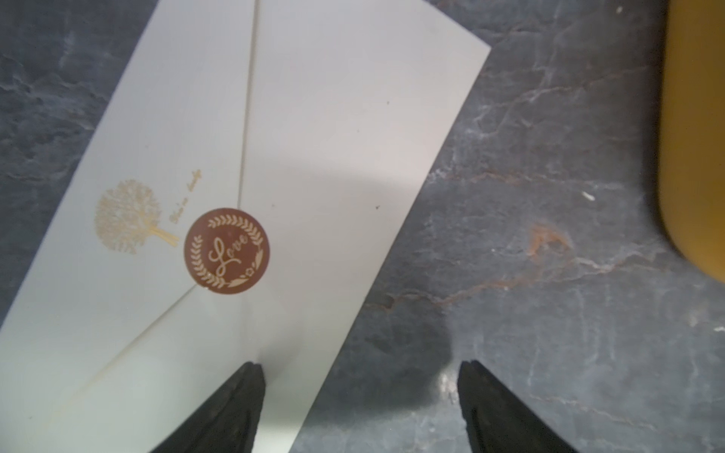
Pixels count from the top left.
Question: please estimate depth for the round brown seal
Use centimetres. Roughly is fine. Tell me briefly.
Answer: Looks like 9 centimetres.

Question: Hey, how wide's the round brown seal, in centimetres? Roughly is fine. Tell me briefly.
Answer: Somewhere near 3 centimetres.

